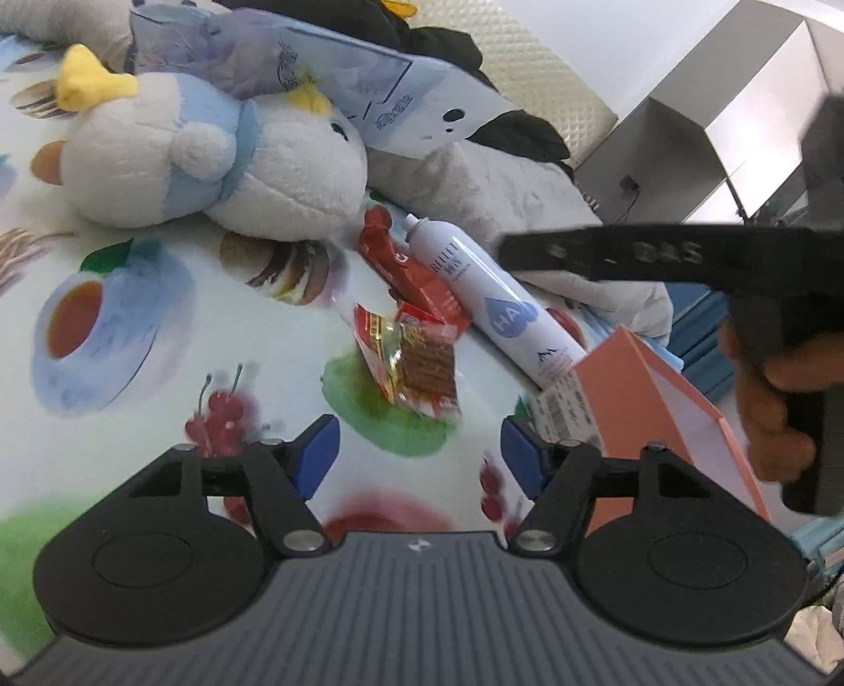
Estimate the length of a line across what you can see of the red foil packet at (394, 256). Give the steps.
True size ≈ 11.5 cm
Opposite edges: (365, 220), (447, 323)
Size in the image = √((447 − 365)² + (323 − 220)²) = 132 px
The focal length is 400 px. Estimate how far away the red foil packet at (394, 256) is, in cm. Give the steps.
Distance = focal length × true size / size in the image = 400 × 11.5 / 132 = 34.8 cm
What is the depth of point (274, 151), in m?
0.21
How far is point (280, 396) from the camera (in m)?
0.21
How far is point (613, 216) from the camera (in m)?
2.03
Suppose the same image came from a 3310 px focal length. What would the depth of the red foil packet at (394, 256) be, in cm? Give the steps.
Distance = focal length × true size / size in the image = 3310 × 11.5 / 132 = 288.4 cm
